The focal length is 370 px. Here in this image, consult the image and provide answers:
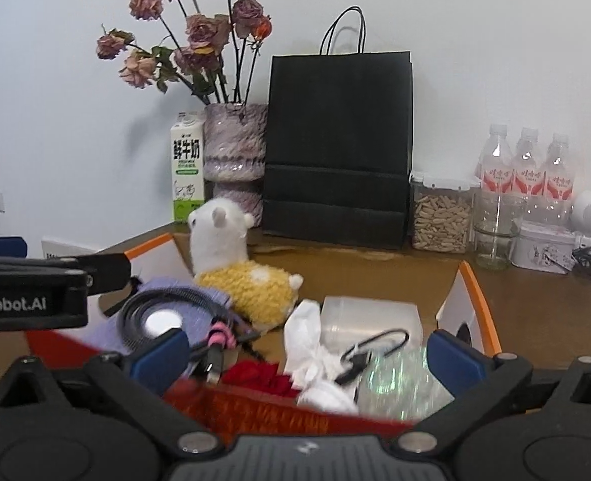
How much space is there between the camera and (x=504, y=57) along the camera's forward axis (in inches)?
21.86

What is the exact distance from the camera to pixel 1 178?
123.8 centimetres

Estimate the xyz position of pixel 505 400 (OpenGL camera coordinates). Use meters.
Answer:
(0.046, -0.035, -0.067)

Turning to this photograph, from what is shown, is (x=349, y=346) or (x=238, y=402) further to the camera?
(x=349, y=346)

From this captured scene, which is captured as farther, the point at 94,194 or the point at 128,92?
the point at 94,194

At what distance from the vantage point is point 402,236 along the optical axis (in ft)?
1.978

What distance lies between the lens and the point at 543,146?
0.571 meters

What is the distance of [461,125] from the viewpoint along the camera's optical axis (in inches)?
24.59

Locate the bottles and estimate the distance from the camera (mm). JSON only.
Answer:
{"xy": [525, 166], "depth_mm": 566}

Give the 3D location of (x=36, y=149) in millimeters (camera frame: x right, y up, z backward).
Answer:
(-937, 328, -1089)

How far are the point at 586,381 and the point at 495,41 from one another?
2.289 ft

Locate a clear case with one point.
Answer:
(368, 317)

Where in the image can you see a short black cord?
(356, 367)

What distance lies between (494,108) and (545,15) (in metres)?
0.232

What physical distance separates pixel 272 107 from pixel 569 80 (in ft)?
1.869

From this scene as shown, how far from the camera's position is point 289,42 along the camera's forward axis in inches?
27.45

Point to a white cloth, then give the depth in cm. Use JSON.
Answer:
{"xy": [313, 353], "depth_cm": 25.9}

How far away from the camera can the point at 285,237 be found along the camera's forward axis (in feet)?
2.237

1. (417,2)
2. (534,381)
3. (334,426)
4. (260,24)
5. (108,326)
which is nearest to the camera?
(534,381)

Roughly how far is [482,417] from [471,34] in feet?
2.353

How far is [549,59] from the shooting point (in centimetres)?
52.0
